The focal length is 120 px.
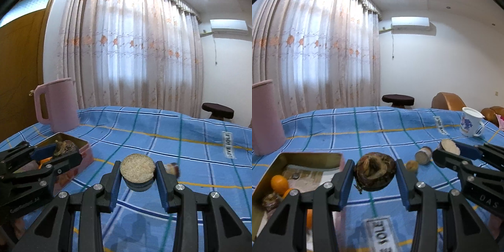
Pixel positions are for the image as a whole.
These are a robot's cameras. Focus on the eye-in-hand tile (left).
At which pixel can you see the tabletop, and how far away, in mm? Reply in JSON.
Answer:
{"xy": [194, 154], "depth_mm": 252}

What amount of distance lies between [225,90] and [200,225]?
8.159 feet

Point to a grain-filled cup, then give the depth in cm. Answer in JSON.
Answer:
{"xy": [137, 172], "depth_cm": 10.1}

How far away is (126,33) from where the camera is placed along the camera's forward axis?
3.384ft

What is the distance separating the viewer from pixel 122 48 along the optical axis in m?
1.103

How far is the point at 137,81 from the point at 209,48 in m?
1.873

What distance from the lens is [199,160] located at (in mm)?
231

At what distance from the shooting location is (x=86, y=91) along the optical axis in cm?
104.3

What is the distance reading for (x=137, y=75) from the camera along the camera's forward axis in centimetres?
127.0

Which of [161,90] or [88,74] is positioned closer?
[88,74]

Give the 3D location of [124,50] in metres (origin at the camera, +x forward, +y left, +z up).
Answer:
(1.113, 0.040, 0.828)

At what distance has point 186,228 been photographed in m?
0.035

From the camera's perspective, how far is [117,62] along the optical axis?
1.108m

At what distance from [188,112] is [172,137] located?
188.5 cm

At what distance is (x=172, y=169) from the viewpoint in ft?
0.602

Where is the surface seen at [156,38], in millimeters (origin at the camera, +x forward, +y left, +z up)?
(1166, -342, 1105)

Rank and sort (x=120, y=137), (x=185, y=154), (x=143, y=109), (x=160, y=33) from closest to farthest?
(x=185, y=154)
(x=120, y=137)
(x=143, y=109)
(x=160, y=33)

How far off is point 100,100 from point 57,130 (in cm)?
76.1

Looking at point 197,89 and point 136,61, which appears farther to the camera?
point 197,89
